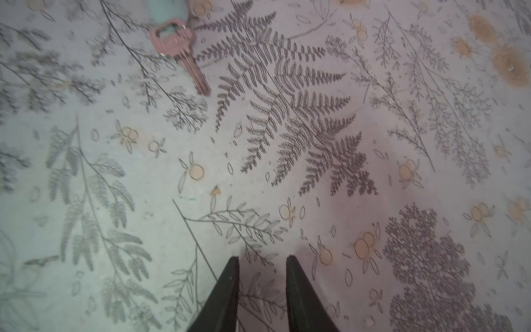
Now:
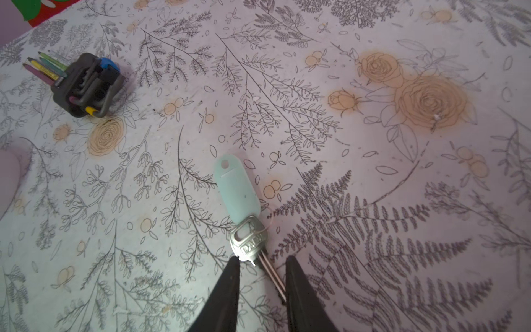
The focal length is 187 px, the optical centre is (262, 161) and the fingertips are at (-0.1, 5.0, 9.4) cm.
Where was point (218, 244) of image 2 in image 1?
[136, 40]
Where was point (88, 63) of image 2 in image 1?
out of view
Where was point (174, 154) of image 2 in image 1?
out of view
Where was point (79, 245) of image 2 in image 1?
out of view
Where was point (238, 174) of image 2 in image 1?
out of view
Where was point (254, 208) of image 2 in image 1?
[181, 14]
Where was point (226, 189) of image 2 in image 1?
out of view
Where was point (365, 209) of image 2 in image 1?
[281, 41]
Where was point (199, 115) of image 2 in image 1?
out of view
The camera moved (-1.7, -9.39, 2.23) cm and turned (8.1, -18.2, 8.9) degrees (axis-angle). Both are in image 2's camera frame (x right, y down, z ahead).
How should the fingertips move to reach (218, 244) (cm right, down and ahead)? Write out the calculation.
In image 1: (136, 40)
Lens distortion: small
Without the rotation = (136, 40) rotated by (-8.1, 18.2, -8.9) degrees = (203, 101)
Shift in y = 101 − 244 = -143 px
Pixels from centre = 101 − 161 = -60 px
Depth = (focal length × move down − pixels from centre × move ahead) / shift = (187 × (-9.39) − (-60) × 2.23) / (-143) = (-1755.93 − (-133.8)) / (-143) = -1622.13 / (-143) = 11.3 cm
Right of the camera ≈ -2.7 cm
Down from the camera ≈ 4.8 cm
From the fingertips = (right, down, depth) − fingertips = (-2.7, 4.8, 11.3) − (-0.1, 5.0, 9.4) = (-2.6, -0.2, 1.9) cm
Is that point where the fingertips would close? no
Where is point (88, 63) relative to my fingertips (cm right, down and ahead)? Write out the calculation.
In image 1: out of view, so can't triangulate
Depth ≈ 17.4 cm
Right of the camera ≈ -16.3 cm
Down from the camera ≈ -8.6 cm
From the fingertips = (right, down, depth) − fingertips = (-16.3, -8.6, 17.4) − (-0.1, 5.0, 9.4) = (-16.2, -13.6, 8.0) cm
Is that point where the fingertips would close? no
